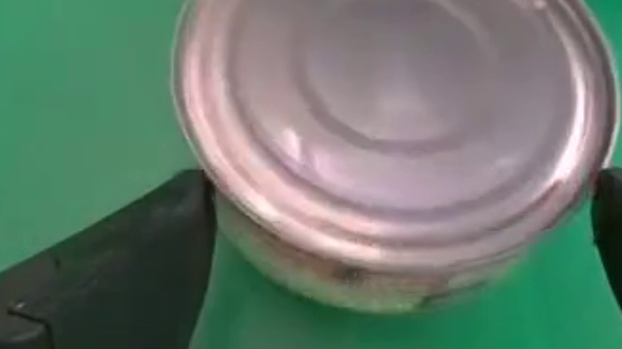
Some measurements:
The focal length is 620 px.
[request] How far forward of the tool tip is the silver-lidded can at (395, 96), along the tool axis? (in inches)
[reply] 0.4 inches.
